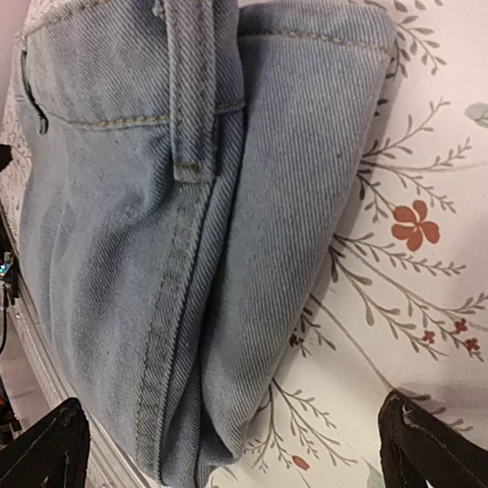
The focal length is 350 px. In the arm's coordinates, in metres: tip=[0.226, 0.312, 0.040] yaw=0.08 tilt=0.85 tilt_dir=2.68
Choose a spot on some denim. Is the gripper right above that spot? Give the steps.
Denim: at (195, 129)
Going straight down, the gripper lands at: (298, 382)
Error right in the image ≈ -0.005 m
Error up in the image ≈ 0.083 m
Image right, in the arm's axes = (cos(yaw), sin(yaw)) = (cos(0.08), sin(0.08)) = (0.997, 0.080)
Image up, in the arm's axes = (-sin(yaw), cos(yaw)) = (-0.080, 0.997)
Move = error right * image right + error up * image up = -0.005 * (0.997, 0.080) + 0.083 * (-0.080, 0.997) = (-0.012, 0.082) m
Goal = tip + move = (0.226, 0.312) + (-0.012, 0.082) = (0.214, 0.394) m
Distance to move = sqrt((-0.012)^2 + 0.082^2) = 0.083 m
Lined up (within 0.02 m)? 0.083 >= 0.02, so no
